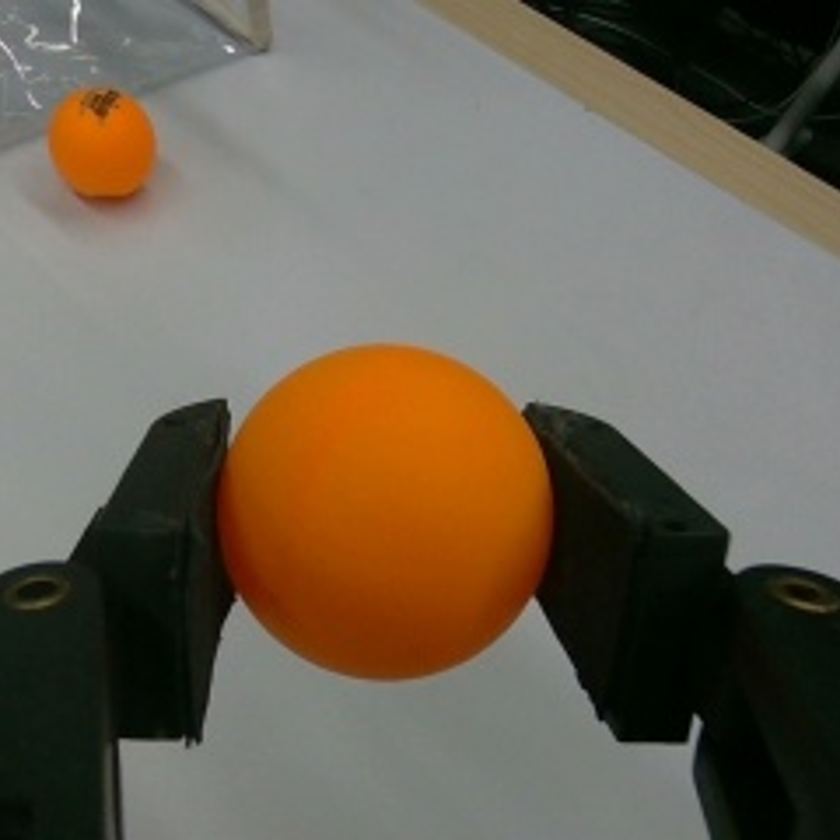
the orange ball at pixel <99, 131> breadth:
0.038 metres
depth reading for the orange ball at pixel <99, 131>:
0.272 metres
